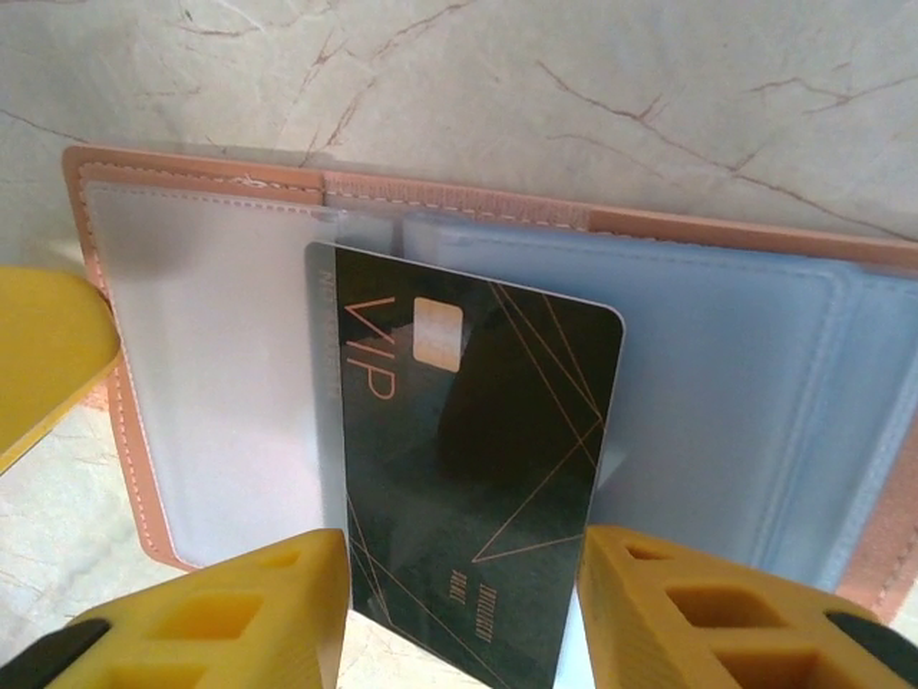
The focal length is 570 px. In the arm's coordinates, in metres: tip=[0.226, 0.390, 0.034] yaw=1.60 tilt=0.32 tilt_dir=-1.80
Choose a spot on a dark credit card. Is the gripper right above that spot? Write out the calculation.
Dark credit card: pixel (476, 388)
Going straight down, the gripper lands at: (476, 526)
Offset right in the image ≈ 0.000 m
Offset up in the image ≈ 0.027 m
Image right, in the arm's axes = (cos(yaw), sin(yaw)) = (cos(1.60), sin(1.60)) = (-0.029, 1.000)
Image up, in the arm's axes = (-sin(yaw), cos(yaw)) = (-1.000, -0.029)
Move = offset right × image right + offset up × image up = 0.000 × (-0.029, 1.000) + 0.027 × (-1.000, -0.029) = (-0.027, -0.001) m
New position = tip + move = (0.226, 0.390) + (-0.027, -0.001) = (0.199, 0.389) m
Distance to move = √((-0.027)² + (-0.001)²) = 0.027 m
Lined up (within 0.02 m)? 0.027 ≥ 0.02, so no
